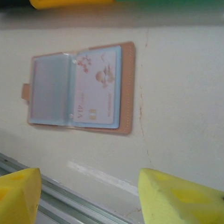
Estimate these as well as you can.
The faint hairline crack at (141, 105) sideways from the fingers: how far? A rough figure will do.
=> right 6cm
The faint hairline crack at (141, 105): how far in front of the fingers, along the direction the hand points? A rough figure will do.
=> 12cm
